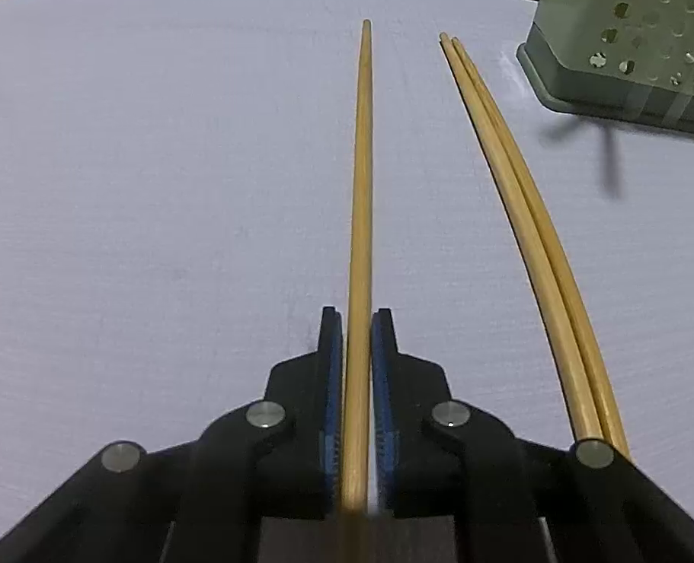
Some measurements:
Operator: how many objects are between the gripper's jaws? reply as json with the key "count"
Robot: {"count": 1}
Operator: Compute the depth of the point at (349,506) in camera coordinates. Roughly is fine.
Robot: Roughly 106 mm from the viewpoint.
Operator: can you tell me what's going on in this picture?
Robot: a black gripper has a wooden chopstick between its jaws over a pale surface, with two more chopsticks lying to the right and part of a grey-green container with holes in the top right corner.
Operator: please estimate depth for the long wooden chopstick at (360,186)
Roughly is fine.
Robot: Around 165 mm.
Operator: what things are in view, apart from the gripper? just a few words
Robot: wooden chopsticks, grey-green container with holes
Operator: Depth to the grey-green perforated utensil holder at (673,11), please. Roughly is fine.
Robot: Approximately 149 mm.
